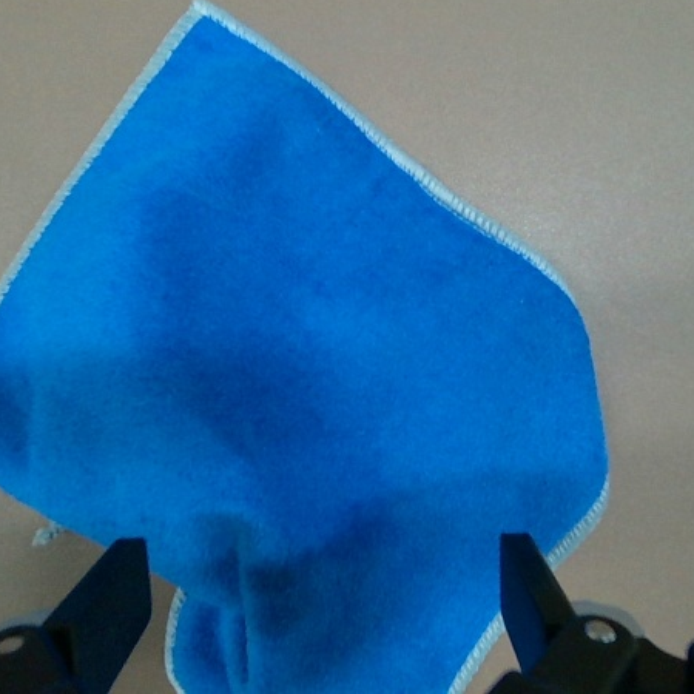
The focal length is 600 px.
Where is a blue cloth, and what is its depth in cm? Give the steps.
Position in the image: (258, 353)
Edge pixels: (155, 568), (448, 193)
Apparent size = sqrt((448 - 155)**2 + (568 - 193)**2) = 476 px
Actual size ~ 15.8 cm
Distance from the camera = focal length * actual size / apparent size = 600 * 15.8 / 476 = 19.9 cm
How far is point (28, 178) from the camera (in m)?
0.208
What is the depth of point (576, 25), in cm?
22.6
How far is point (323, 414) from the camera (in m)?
0.207
